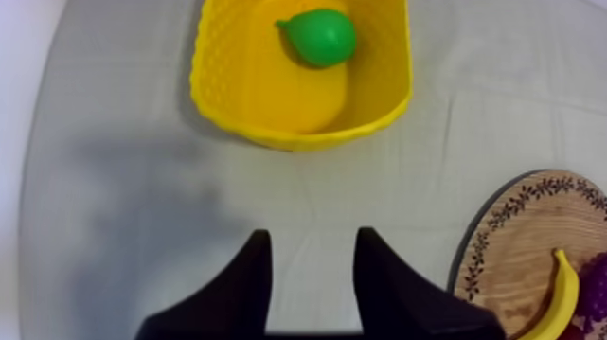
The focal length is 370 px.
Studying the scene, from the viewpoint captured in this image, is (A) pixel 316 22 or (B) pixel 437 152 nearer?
(A) pixel 316 22

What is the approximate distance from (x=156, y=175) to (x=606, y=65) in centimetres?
70.3

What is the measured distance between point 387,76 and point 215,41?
172 mm

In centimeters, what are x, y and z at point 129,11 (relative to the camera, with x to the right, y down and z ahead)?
(-23.6, -21.5, 42.2)

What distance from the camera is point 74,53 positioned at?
0.415 m

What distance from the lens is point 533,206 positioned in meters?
0.397

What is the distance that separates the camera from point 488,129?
16.46 inches

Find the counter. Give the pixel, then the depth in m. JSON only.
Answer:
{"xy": [482, 107], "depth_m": 0.422}

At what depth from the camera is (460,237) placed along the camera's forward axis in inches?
15.72

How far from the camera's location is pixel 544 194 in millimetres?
397

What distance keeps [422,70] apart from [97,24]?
441 millimetres

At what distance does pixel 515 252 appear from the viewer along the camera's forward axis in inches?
15.56

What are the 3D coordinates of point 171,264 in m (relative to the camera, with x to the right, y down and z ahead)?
(-0.150, 0.107, 0.388)

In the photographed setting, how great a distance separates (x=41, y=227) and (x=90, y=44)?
254 millimetres

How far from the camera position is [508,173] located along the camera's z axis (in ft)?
1.346

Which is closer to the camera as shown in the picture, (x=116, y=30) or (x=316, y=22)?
(x=316, y=22)

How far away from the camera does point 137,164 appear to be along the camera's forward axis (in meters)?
0.400

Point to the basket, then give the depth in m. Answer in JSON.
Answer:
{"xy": [274, 135], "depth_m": 0.289}

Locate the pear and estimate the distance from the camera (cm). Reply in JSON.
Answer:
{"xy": [319, 36], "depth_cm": 36.6}
